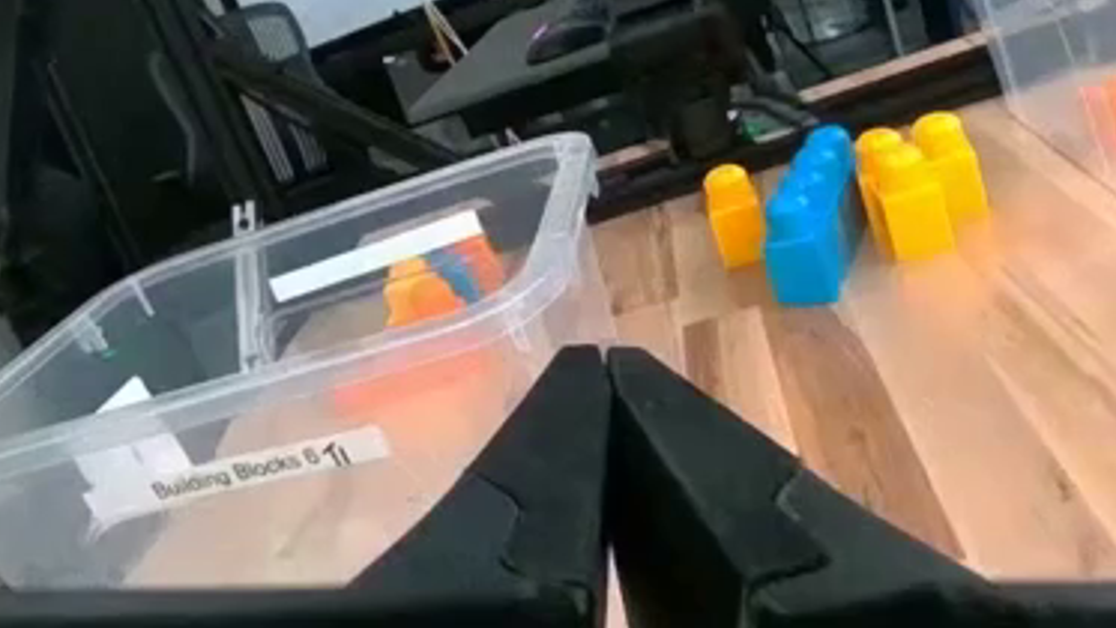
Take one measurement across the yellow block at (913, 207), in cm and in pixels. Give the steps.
Real span ~ 6.1 cm
Edge pixels: (897, 151), (929, 258)
Apparent span = sqrt((929 - 897)**2 + (258 - 151)**2) = 112 px
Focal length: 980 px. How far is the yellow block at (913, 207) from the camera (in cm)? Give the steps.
Distance from the camera = focal length * real span / apparent span = 980 * 6.1 / 112 = 53.4 cm
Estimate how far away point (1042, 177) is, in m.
0.567
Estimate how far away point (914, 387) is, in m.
0.424
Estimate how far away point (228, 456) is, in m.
0.316
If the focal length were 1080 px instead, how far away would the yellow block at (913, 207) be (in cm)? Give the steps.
Distance from the camera = focal length * real span / apparent span = 1080 * 6.1 / 112 = 58.8 cm
